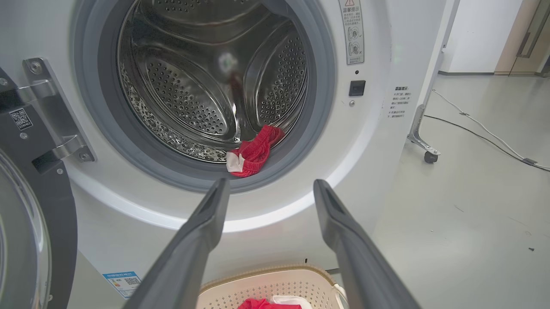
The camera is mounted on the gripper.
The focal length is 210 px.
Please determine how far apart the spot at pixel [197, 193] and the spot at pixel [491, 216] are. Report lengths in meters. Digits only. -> 0.965
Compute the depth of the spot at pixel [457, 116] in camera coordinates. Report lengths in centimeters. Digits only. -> 143.4
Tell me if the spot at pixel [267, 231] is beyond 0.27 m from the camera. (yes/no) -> yes
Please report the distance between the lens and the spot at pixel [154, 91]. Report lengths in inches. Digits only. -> 13.4
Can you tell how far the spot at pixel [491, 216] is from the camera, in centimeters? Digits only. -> 70.5
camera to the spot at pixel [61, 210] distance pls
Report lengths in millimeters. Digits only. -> 248
